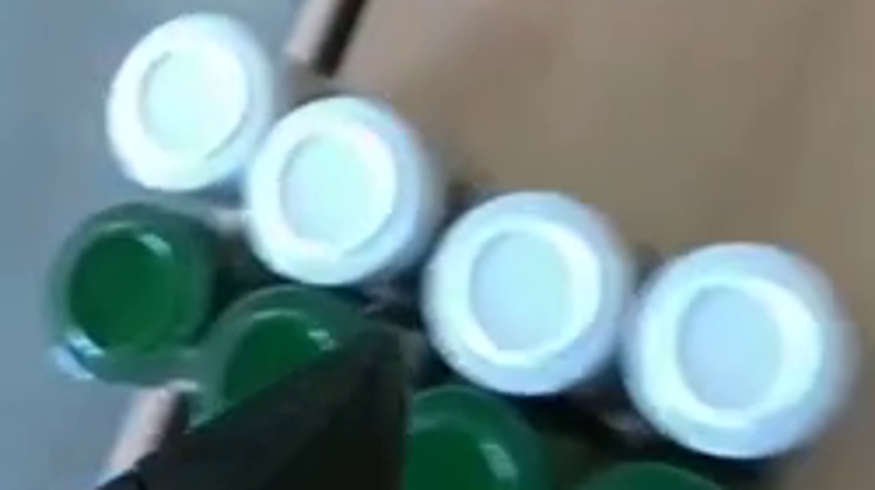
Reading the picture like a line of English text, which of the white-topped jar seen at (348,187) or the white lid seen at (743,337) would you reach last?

The white lid

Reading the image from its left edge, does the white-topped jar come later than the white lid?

No

